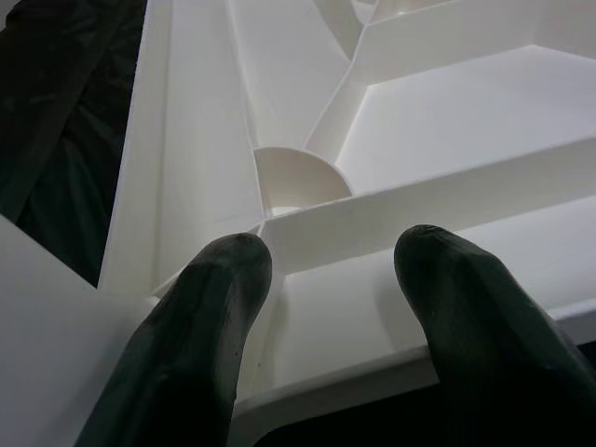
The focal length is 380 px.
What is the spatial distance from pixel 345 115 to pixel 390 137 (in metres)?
0.026

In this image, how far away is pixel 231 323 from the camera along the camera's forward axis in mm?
69

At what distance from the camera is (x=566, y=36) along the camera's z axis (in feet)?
0.636

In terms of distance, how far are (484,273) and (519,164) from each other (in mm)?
79

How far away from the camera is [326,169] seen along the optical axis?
0.159 metres

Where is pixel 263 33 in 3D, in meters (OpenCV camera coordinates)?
(-0.025, -0.124, 0.249)

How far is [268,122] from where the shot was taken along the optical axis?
193mm

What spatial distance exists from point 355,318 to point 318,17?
204 mm

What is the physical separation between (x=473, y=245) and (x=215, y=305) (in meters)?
0.056

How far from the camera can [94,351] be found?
71 millimetres

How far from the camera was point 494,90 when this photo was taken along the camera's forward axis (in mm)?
188

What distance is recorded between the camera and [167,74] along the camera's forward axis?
0.217 m

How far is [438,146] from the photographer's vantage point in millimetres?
170

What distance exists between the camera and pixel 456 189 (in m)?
0.131

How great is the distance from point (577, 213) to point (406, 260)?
8.3cm

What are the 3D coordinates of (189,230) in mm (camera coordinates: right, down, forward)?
(-47, 4, 161)

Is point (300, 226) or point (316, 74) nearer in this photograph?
point (300, 226)

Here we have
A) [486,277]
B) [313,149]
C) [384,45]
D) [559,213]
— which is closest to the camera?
[486,277]

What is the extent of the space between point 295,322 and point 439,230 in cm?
6.0

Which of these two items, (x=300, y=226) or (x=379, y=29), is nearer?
(x=300, y=226)

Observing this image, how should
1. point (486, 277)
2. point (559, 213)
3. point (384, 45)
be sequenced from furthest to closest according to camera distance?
point (384, 45)
point (559, 213)
point (486, 277)

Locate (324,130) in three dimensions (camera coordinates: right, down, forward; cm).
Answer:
(1.1, -4.1, 17.4)

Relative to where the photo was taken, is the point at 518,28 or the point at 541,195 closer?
the point at 541,195
